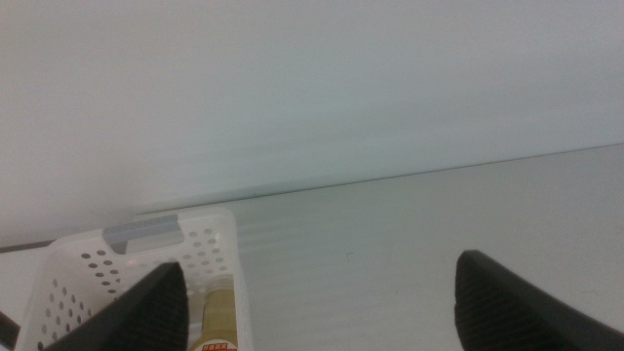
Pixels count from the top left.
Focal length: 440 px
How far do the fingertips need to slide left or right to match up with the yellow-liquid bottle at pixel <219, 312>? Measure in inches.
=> left by 4.0 in
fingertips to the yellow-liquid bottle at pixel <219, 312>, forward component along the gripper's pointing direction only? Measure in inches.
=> roughly 11.3 in
